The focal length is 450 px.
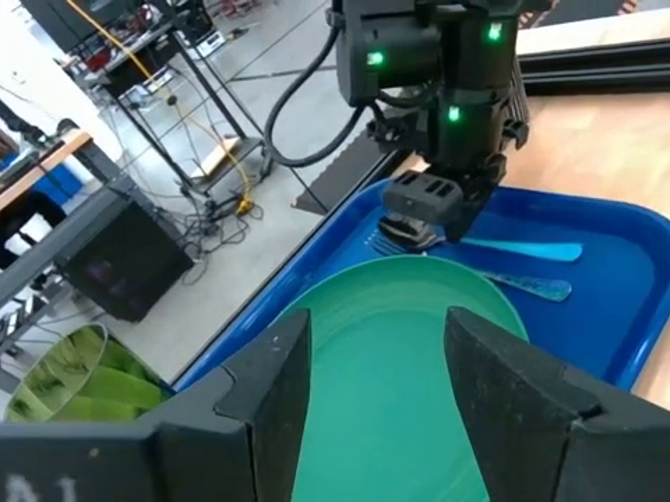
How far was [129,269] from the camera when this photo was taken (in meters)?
2.266

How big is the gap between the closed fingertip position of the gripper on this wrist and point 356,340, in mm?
311

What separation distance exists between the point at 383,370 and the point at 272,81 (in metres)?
4.050

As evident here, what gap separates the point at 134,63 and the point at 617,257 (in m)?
2.572

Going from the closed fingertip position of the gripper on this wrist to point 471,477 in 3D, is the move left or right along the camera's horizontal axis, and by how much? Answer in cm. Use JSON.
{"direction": "right", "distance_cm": 7.4}

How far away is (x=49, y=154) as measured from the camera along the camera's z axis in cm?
215.7

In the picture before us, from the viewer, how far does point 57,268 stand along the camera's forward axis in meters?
2.125

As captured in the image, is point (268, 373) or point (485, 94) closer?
point (268, 373)

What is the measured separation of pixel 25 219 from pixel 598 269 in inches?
124.78

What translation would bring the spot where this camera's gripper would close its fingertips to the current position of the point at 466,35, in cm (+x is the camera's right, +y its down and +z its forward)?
(7.7, -16.5, 19.2)

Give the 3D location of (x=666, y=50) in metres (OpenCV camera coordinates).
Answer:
(0.352, -0.213, 0.472)

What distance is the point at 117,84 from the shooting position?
2.393m

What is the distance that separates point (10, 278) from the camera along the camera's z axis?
87.70 inches

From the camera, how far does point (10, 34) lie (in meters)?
3.429

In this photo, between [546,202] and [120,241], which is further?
[120,241]

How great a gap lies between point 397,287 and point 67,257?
214.2 centimetres

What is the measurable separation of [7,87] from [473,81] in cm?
426.2

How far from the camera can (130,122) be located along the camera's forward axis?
267.5 centimetres

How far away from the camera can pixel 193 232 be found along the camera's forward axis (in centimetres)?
257.0

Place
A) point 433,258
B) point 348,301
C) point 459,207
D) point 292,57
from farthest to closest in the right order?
1. point 292,57
2. point 348,301
3. point 433,258
4. point 459,207

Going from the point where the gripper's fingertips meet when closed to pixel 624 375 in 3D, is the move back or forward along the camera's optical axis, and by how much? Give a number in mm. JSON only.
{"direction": "forward", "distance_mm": 162}

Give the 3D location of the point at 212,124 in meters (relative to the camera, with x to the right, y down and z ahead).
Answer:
(-0.866, -0.896, 3.224)

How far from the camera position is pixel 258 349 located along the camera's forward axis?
0.081m

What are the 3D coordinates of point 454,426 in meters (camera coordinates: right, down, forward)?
(0.084, 0.124, 0.316)

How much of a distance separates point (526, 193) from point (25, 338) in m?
3.139

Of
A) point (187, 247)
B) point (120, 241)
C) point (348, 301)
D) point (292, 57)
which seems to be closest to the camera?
point (348, 301)

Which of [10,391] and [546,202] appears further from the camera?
[10,391]
